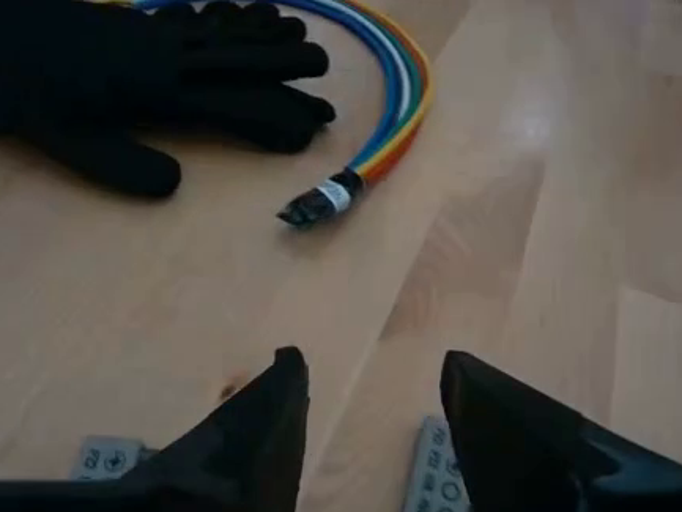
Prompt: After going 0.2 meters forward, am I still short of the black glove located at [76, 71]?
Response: No

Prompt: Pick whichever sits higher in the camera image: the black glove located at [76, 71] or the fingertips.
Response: In the camera image, the black glove located at [76, 71] appears higher than the fingertips.

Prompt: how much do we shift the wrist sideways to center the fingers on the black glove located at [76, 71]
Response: Best guess: 0.12 meters left.

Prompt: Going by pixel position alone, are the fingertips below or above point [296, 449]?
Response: The fingertips appear above point [296, 449] in the photo.

